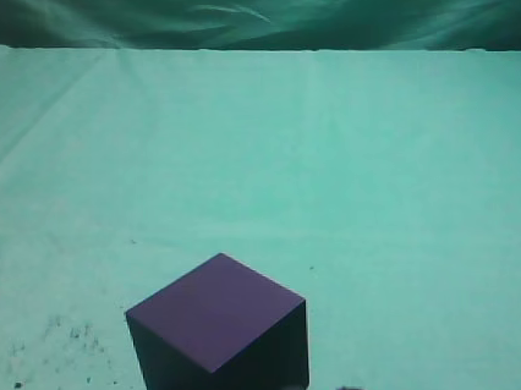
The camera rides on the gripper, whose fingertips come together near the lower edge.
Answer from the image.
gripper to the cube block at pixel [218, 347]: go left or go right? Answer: left
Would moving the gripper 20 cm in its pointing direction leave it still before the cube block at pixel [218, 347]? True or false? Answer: False.
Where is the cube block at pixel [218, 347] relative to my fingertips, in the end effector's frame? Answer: Left: 3.6 cm; down: 5.5 cm; forward: 9.8 cm.
